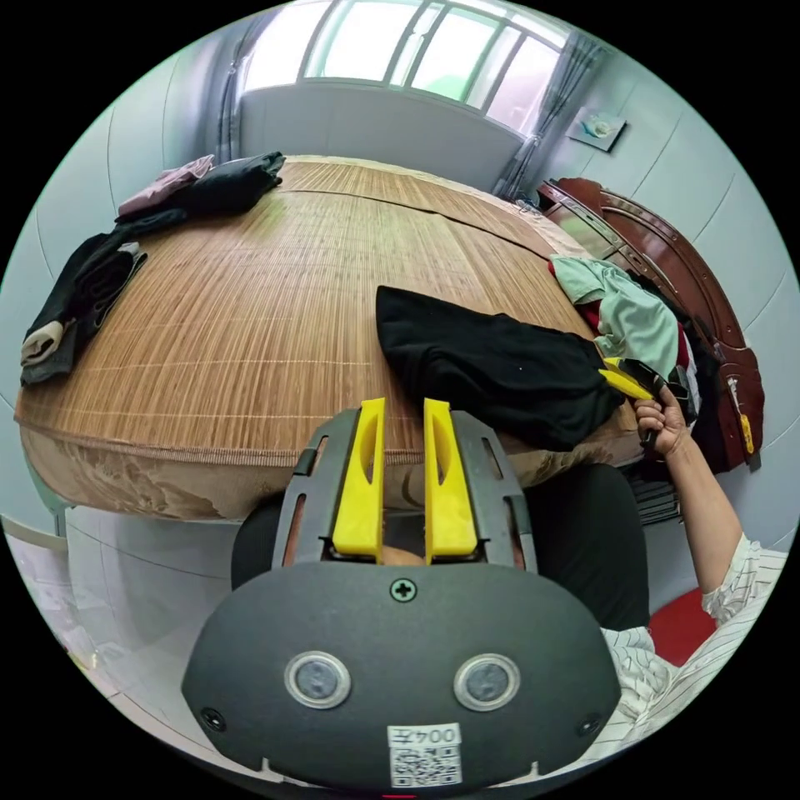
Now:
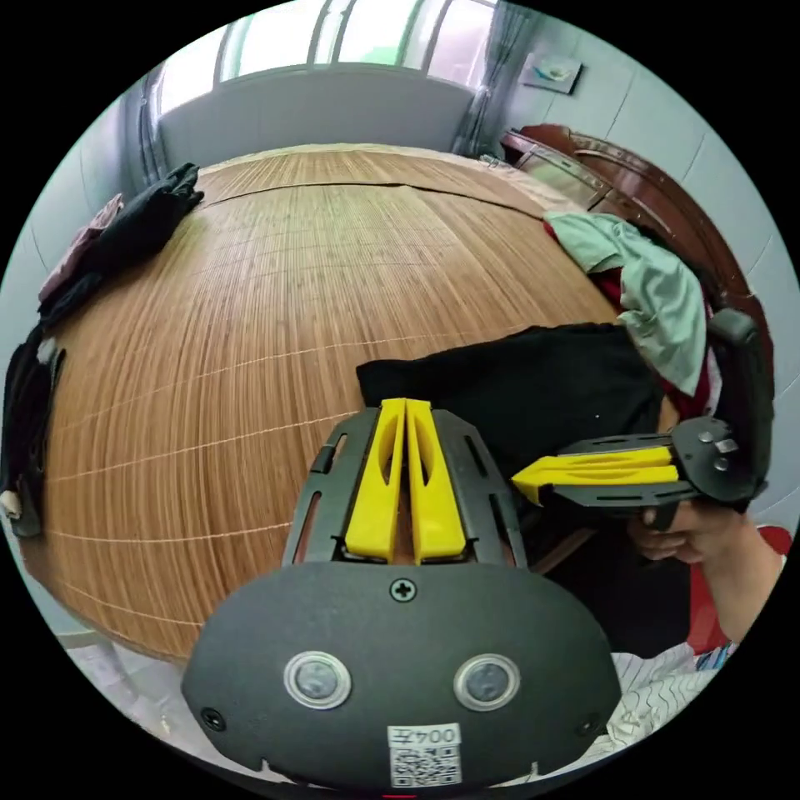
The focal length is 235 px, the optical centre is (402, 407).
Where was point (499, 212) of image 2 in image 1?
[510, 248]
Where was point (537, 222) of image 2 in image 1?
[543, 261]
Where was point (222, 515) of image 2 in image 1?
[276, 353]
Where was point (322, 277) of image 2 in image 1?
[368, 260]
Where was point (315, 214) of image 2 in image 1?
[368, 221]
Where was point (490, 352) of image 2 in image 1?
[462, 317]
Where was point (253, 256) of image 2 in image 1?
[323, 237]
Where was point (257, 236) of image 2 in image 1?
[326, 226]
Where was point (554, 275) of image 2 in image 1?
[539, 298]
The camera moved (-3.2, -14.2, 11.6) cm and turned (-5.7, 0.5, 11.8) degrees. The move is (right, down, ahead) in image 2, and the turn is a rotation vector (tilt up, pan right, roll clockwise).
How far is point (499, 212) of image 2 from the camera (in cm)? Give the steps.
In image 1: (510, 248)
Lens distortion: too large to triangulate
Estimated depth ≈ 52.7 cm
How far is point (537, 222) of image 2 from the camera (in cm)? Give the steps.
In image 1: (543, 261)
Lens distortion: too large to triangulate
Estimated depth ≈ 58.9 cm
